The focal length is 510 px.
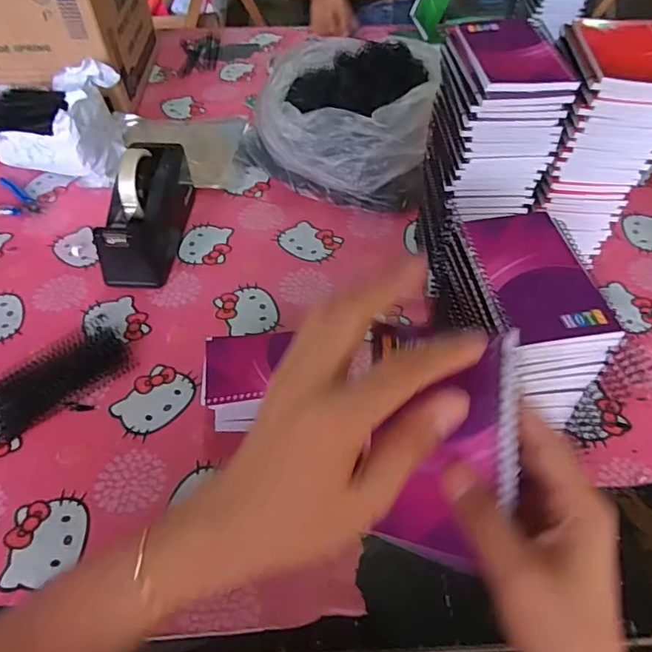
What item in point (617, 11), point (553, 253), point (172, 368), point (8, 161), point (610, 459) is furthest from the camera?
point (617, 11)

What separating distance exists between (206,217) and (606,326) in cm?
58.0

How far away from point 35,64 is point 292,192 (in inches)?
20.24

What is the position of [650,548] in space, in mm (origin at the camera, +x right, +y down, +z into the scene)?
(298, 204, 470)

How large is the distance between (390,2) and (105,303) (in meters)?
1.007

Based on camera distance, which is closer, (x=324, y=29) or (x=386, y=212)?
(x=386, y=212)

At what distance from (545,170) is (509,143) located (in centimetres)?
6.3

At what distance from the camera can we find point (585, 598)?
23.2 cm

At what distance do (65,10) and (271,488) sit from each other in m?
0.891

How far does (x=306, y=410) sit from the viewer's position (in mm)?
223

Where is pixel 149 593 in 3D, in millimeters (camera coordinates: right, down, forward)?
(-85, 129, 251)

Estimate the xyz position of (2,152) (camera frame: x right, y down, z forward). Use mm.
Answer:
(-504, -272, 789)

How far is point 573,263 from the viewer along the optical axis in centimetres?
38.1

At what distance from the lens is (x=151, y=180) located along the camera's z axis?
0.679 metres

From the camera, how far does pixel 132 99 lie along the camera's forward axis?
37.61 inches

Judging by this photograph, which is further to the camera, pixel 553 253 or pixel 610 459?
pixel 610 459

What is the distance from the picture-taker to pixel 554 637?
0.231m

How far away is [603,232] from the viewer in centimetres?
57.1

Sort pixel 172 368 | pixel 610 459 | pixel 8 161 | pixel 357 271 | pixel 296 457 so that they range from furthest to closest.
pixel 8 161 → pixel 357 271 → pixel 172 368 → pixel 610 459 → pixel 296 457

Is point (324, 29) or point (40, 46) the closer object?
point (40, 46)

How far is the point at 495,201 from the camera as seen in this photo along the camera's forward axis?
53.0cm

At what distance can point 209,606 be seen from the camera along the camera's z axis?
17.54 inches

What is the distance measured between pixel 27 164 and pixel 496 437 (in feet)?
2.748
